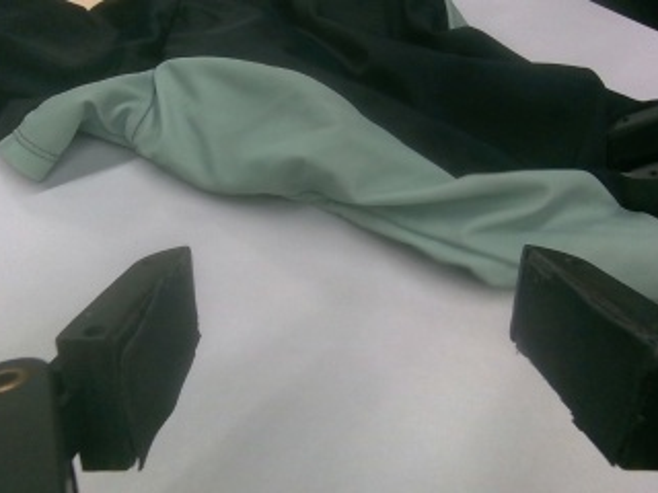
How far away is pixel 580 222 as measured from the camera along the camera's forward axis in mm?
205

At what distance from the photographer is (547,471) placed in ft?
0.514

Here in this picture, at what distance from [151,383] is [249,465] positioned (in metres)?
0.085

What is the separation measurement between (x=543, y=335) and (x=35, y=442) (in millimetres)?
85

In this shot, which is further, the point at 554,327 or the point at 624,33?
the point at 624,33

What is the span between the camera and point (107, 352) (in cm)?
6.2

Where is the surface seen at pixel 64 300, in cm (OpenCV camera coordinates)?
(-10.1, 2.1, 16.6)

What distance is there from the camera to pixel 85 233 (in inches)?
7.34

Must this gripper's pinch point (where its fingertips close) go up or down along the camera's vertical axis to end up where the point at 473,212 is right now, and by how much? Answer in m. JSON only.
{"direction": "up", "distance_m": 0.023}

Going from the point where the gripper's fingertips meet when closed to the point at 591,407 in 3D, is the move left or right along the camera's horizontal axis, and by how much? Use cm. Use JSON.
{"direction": "right", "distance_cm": 4.0}

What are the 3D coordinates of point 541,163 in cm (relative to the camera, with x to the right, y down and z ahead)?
(10.8, -4.2, 23.1)

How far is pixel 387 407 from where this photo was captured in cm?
16.2

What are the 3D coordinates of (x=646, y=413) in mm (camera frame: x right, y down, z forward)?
(48, 25, 69)

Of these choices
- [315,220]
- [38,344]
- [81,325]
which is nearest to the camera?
[81,325]

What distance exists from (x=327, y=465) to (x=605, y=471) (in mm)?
99

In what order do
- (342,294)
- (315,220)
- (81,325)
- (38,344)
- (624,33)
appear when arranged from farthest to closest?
(624,33) → (315,220) → (342,294) → (38,344) → (81,325)

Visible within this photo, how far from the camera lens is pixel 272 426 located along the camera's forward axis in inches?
5.94

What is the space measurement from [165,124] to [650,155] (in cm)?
24.2

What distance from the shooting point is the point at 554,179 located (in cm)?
20.0

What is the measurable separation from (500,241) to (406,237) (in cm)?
4.2

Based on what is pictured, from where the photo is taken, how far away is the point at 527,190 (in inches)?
7.82

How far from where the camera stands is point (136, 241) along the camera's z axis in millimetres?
188

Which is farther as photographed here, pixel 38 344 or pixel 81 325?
pixel 38 344

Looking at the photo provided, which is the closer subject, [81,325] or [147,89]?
[81,325]

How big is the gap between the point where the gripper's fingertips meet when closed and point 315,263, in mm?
83

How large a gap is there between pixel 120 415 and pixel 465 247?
0.166 m

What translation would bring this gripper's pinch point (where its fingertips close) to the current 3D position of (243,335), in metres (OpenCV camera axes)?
(-0.038, 0.027, 0.056)
